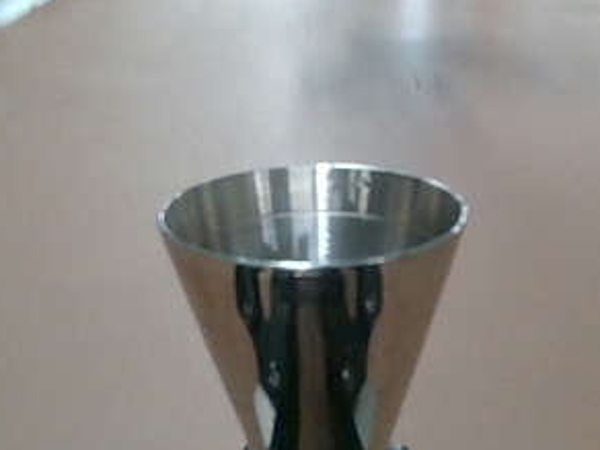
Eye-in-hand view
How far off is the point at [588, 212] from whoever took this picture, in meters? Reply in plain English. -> The distance from the camera to the point at [588, 212] is 0.495 meters.
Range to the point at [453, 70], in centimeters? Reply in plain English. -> Looking through the camera, the point at [453, 70] is about 81.9 centimeters away.
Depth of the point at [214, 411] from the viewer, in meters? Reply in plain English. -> Seen from the camera, the point at [214, 411] lies at a depth of 0.330 meters.
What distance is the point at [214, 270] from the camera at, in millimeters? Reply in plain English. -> Measured from the camera, the point at [214, 270] is 106 millimeters away.
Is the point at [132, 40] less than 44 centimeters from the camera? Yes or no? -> no
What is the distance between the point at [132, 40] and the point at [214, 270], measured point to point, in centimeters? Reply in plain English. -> The actual distance between the point at [132, 40] and the point at [214, 270] is close to 91.4 centimeters.
